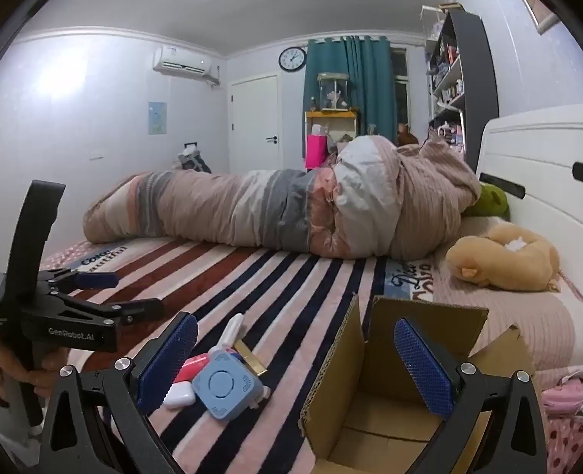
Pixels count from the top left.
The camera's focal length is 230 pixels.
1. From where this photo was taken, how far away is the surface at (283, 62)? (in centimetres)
Close to 261.9 centimetres.
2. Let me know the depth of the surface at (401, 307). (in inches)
The camera is 8.2 inches from the surface at (401, 307).
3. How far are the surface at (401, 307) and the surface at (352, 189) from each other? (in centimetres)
About 42.6 centimetres apart.
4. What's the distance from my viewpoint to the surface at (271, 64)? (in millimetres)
The camera is 2696 millimetres from the surface at (271, 64).
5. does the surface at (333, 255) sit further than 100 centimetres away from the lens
no
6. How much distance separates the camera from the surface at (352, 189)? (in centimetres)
Approximately 58.4 centimetres.
